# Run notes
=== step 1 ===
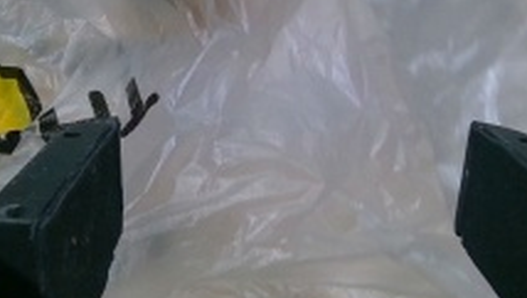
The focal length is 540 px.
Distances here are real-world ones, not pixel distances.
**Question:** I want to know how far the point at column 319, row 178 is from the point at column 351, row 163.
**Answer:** 1.4 centimeters

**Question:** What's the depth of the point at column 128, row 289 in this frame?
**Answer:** 19.1 centimeters

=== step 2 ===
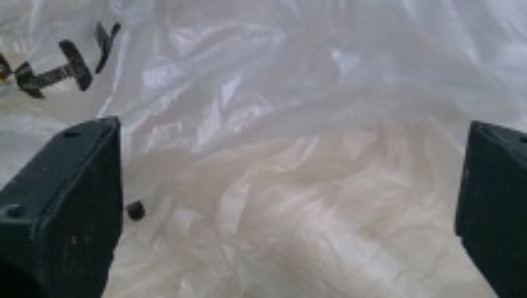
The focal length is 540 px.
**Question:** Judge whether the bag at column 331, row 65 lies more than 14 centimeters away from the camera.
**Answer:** yes

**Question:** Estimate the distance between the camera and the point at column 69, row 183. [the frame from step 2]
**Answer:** 7.5 centimeters

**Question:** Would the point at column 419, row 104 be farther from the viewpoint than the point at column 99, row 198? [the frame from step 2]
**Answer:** yes

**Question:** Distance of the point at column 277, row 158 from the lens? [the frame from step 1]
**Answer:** 21.0 centimeters

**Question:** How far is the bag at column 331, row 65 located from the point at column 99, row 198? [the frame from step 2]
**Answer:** 14.9 centimeters

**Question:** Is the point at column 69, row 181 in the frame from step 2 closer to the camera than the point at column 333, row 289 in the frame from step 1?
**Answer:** yes

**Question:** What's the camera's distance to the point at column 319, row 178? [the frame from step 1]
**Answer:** 20.8 centimeters

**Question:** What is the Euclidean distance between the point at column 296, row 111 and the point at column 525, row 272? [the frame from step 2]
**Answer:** 13.6 centimeters

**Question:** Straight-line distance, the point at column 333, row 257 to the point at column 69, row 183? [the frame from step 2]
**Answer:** 12.7 centimeters

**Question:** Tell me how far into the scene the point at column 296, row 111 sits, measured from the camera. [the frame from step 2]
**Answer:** 21.3 centimeters

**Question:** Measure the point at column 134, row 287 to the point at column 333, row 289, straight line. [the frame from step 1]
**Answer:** 7.1 centimeters

